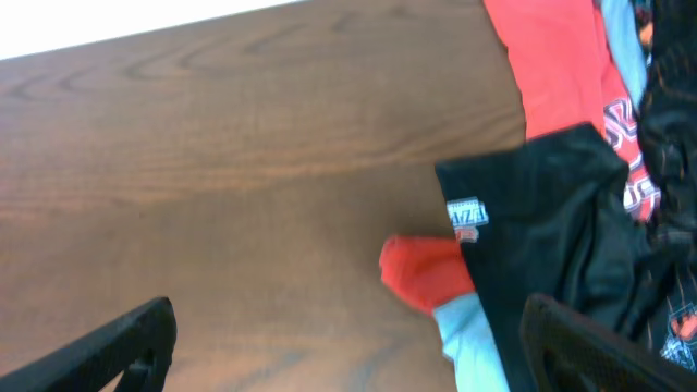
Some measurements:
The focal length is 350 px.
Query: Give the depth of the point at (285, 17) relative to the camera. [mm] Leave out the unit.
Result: 542
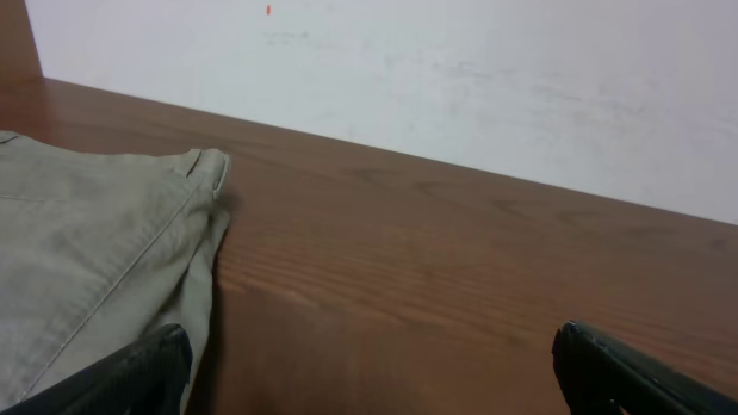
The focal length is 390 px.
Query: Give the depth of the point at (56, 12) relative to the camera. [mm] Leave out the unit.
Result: 550
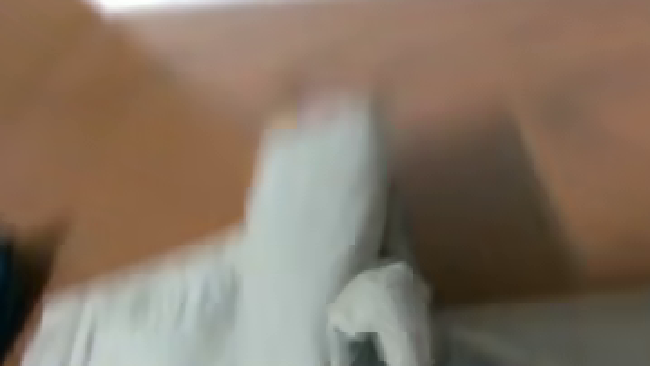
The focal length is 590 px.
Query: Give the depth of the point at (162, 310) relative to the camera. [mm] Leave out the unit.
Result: 333
